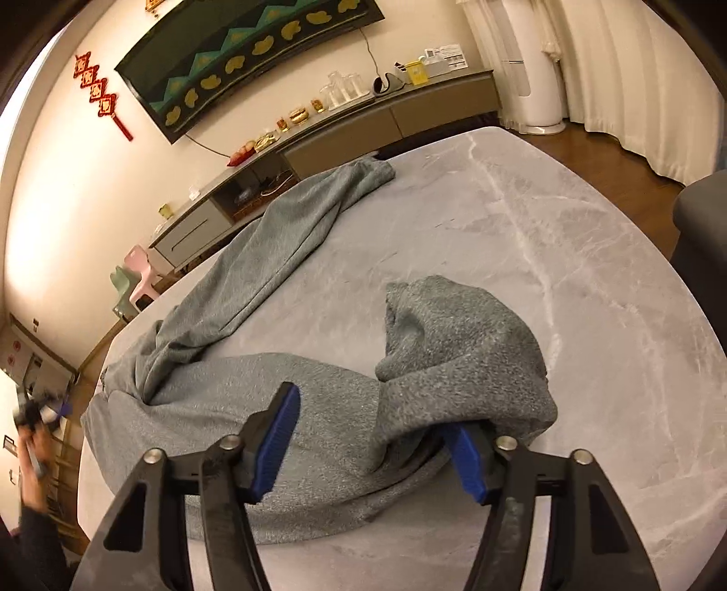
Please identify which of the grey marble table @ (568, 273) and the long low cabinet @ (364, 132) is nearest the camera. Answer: The grey marble table is nearer the lens.
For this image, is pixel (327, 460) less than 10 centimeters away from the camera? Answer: no
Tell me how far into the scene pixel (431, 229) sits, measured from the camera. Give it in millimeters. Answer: Around 276 millimeters.
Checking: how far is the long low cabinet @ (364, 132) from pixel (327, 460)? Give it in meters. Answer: Roughly 1.357 meters in a straight line.
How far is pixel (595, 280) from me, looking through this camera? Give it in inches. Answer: The depth is 6.5 inches.
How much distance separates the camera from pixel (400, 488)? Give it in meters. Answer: Estimated at 0.137 meters.
